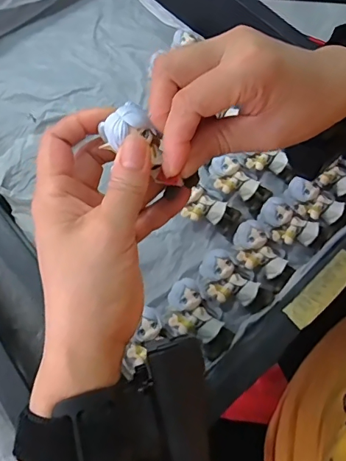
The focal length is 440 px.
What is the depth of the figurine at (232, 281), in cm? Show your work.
Opposite edges: (203, 260), (258, 311)
True size ≈ 6.2 cm
Apparent size = √((258 − 203)² + (311 − 260)²) = 75 px
Distance from the camera = focal length × true size ÷ apparent size = 440 × 6.2 ÷ 75 = 36.4 cm
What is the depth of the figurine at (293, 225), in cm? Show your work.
Opposite edges: (261, 208), (319, 246)
True size ≈ 6.1 cm
Apparent size = √((319 − 261)² + (246 − 208)²) = 69 px
Distance from the camera = focal length × true size ÷ apparent size = 440 × 6.1 ÷ 69 = 38.9 cm
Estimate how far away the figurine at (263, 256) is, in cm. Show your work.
Opposite edges: (236, 230), (282, 287)
True size ≈ 6.3 cm
Apparent size = √((282 − 236)² + (287 − 230)²) = 73 px
Distance from the camera = focal length × true size ÷ apparent size = 440 × 6.3 ÷ 73 = 38.0 cm
